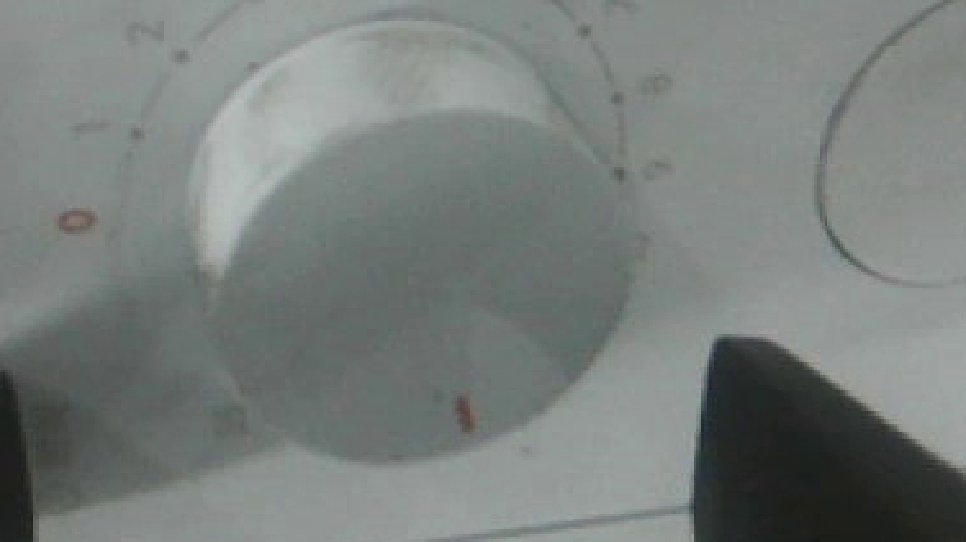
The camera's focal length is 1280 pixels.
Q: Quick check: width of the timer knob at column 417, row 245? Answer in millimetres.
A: 35 mm
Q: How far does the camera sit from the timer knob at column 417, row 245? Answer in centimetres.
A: 10.6 cm
